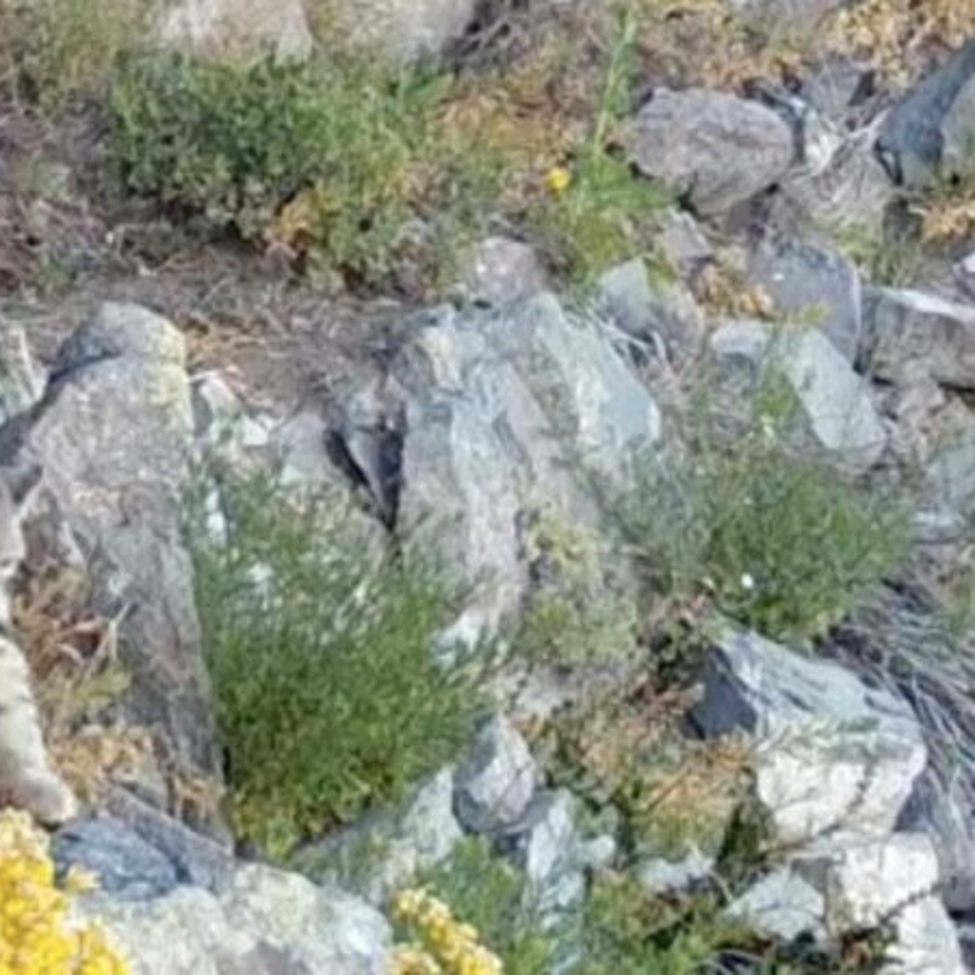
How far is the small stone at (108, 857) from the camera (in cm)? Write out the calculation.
Opposite edges: (60, 827), (170, 890)
Real size ≈ 23.5 cm
Apparent size = √((170 - 60)² + (890 - 827)²) = 127 px
Focal length ≈ 3760 px
Depth = focal length · real size / apparent size = 3760 · 23.5 / 127 = 695.7 cm
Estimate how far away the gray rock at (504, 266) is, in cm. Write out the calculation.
Opposite edges: (464, 280), (546, 280)
Real size ≈ 25.6 cm
Apparent size = 546 - 464 = 82 px
Depth = focal length · real size / apparent size = 3760 · 25.6 / 82 = 1173.9 cm
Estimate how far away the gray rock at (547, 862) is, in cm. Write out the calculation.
Opposite edges: (544, 789), (544, 920)
Real size ≈ 32.8 cm
Apparent size = 920 - 789 = 131 px
Depth = focal length · real size / apparent size = 3760 · 32.8 / 131 = 941.4 cm
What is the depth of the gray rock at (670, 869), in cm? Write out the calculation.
Opposite edges: (638, 880), (715, 862)
Real size ≈ 20.6 cm
Apparent size = √((715 - 638)² + (880 - 862)²) = 79 px
Depth = focal length · real size / apparent size = 3760 · 20.6 / 79 = 980.5 cm
